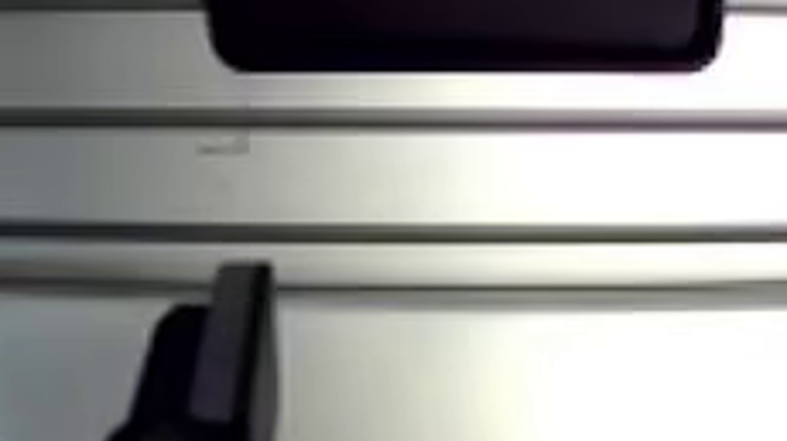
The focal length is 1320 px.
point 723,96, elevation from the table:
0 mm
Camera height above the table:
510 mm
